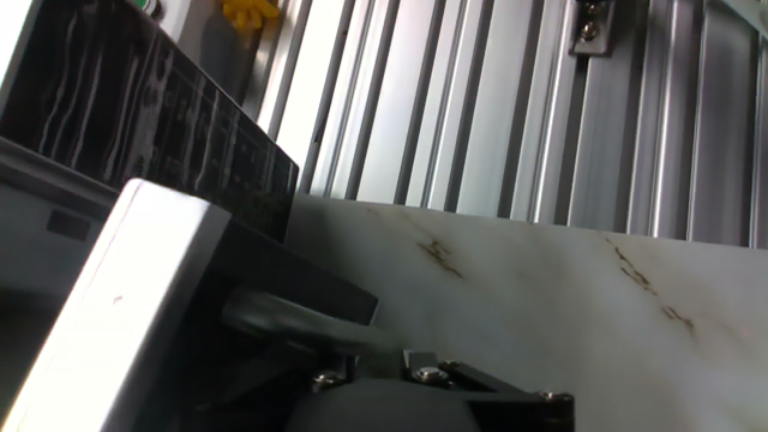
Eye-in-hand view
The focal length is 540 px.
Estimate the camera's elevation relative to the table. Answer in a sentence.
The camera is at 16.9 in.

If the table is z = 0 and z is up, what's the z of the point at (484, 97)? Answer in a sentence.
It's 0.0 in up.

